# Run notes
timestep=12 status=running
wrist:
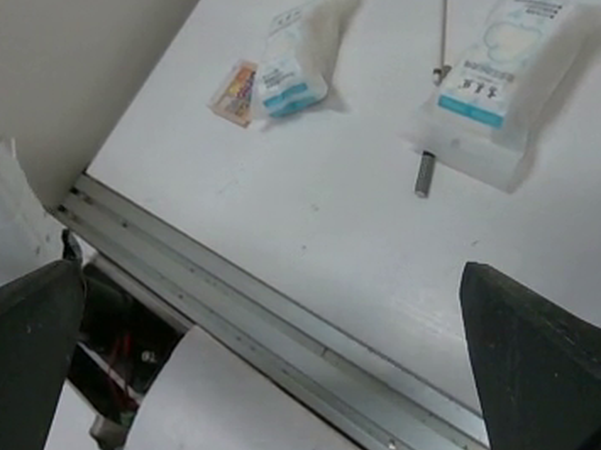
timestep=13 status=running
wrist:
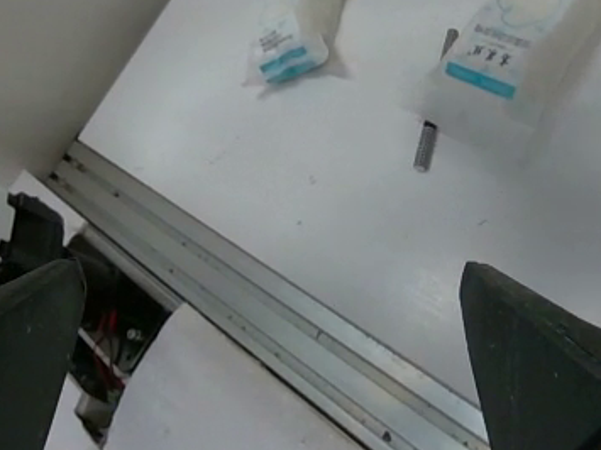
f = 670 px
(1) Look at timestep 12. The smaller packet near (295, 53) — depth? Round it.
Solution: 26 inches
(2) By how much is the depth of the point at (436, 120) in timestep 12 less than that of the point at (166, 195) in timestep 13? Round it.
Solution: 5 inches
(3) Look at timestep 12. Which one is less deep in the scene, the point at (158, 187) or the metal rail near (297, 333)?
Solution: the metal rail near (297, 333)
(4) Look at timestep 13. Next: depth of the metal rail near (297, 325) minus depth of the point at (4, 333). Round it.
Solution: 17 inches
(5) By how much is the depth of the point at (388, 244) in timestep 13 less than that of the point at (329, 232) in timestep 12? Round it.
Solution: 4 inches
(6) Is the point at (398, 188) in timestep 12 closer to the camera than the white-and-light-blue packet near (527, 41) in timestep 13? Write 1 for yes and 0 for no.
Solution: 0
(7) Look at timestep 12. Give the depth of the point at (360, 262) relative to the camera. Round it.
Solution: 22 inches
